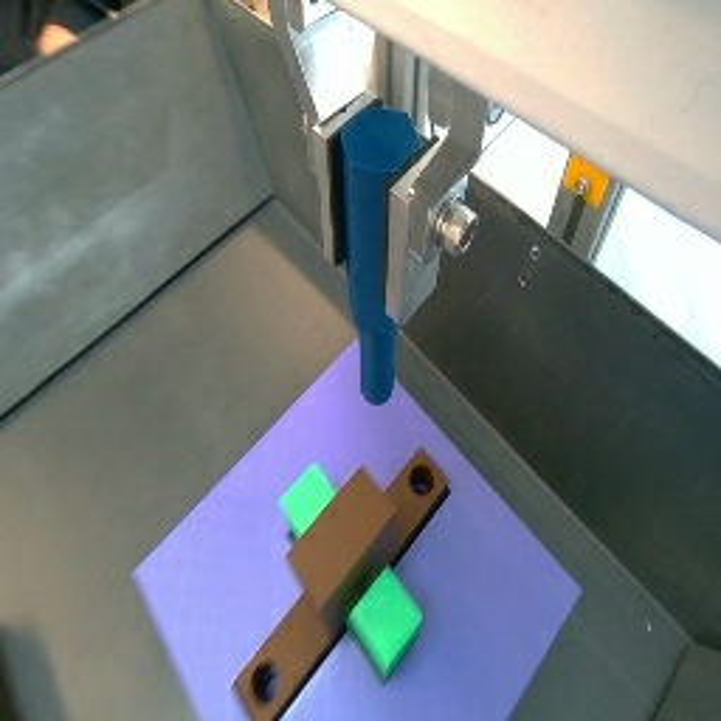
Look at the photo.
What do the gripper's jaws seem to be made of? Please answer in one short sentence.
They seem to be made of metal.

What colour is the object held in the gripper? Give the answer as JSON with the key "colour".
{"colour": "blue"}

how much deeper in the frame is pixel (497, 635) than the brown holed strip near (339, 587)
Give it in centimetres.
5.2

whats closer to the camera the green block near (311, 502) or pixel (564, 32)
pixel (564, 32)

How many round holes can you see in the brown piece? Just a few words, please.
Two round holes.

